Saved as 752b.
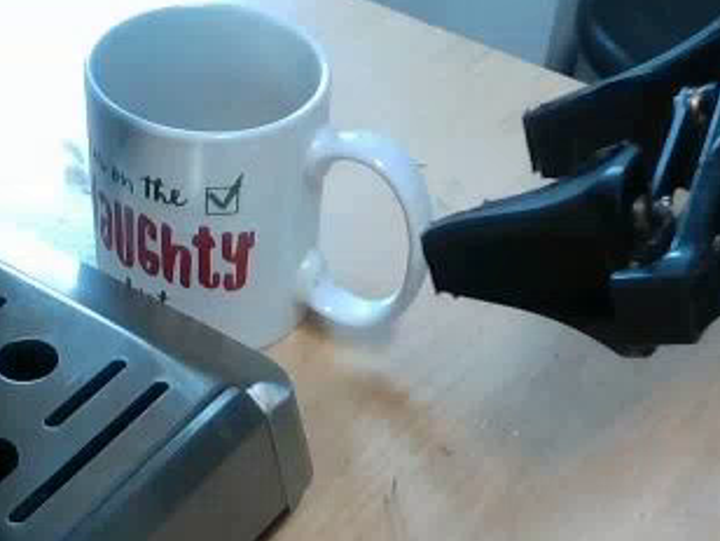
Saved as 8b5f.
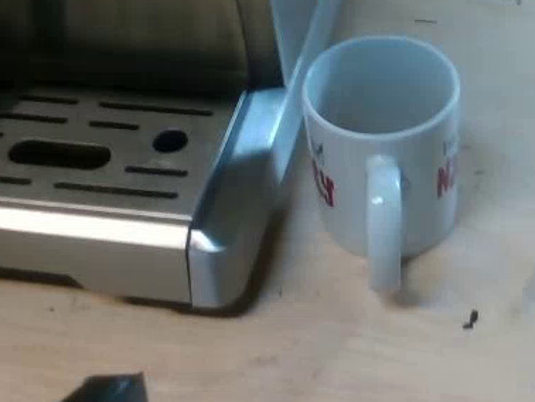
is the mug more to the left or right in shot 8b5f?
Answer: Right.
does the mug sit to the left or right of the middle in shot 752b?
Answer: Left.
